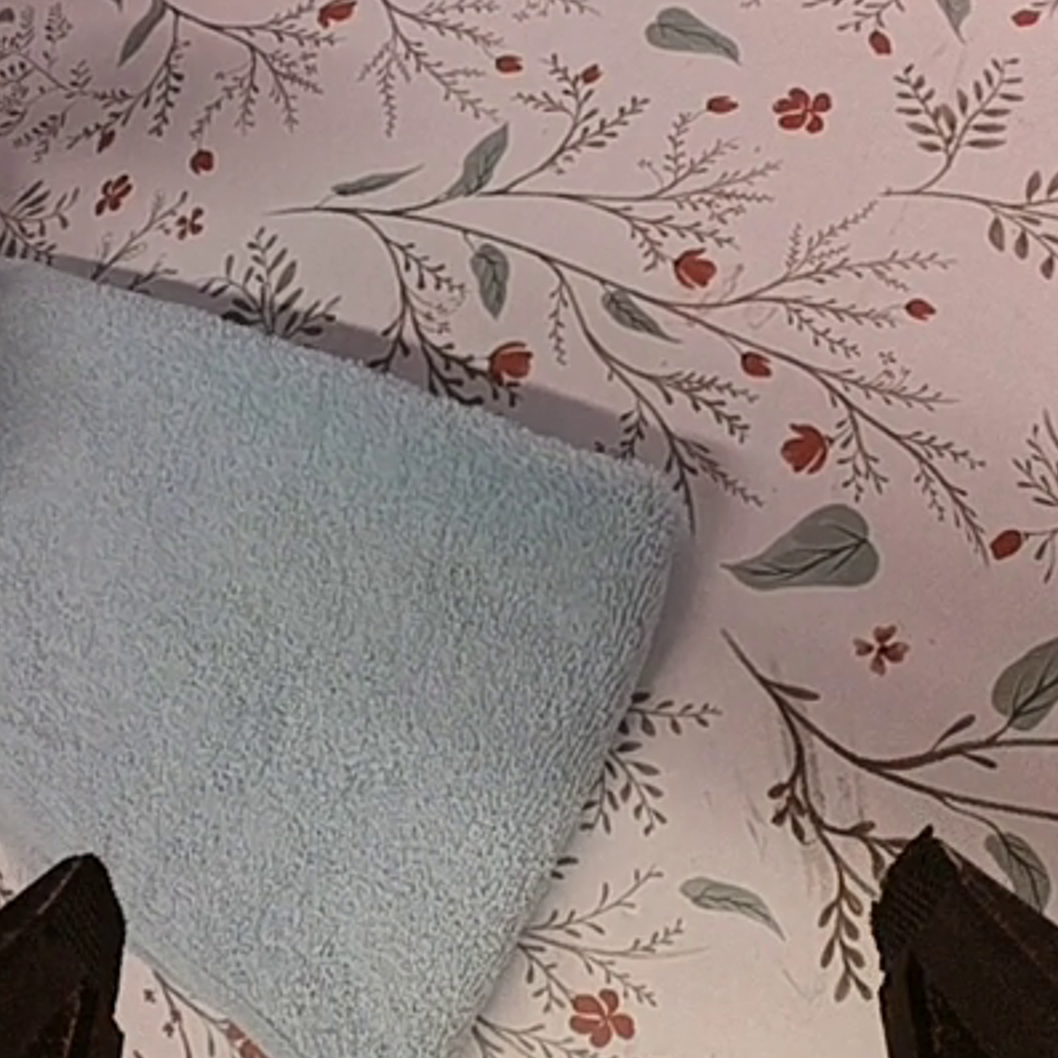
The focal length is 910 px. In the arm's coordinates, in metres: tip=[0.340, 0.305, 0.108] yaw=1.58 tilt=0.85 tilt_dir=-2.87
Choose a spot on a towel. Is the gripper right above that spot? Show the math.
Towel: pixel (257, 624)
Spot straight below the gripper: (633, 847)
Error right in the image ≈ -0.089 m
Error up in the image ≈ 0.054 m
Image right, in the arm's axes = (cos(yaw), sin(yaw)) = (cos(1.58), sin(1.58)) = (-0.009, 1.000)
Image up, in the arm's axes = (-sin(yaw), cos(yaw)) = (-1.000, -0.009)
Move = error right × image right + error up × image up = -0.089 × (-0.009, 1.000) + 0.054 × (-1.000, -0.009) = (-0.053, -0.089) m
New position = tip + move = (0.340, 0.305) + (-0.053, -0.089) = (0.287, 0.216) m
Distance to move = √((-0.053)² + (-0.089)²) = 0.104 m
Lined up (within 0.02 m)? 0.104 ≥ 0.02, so no
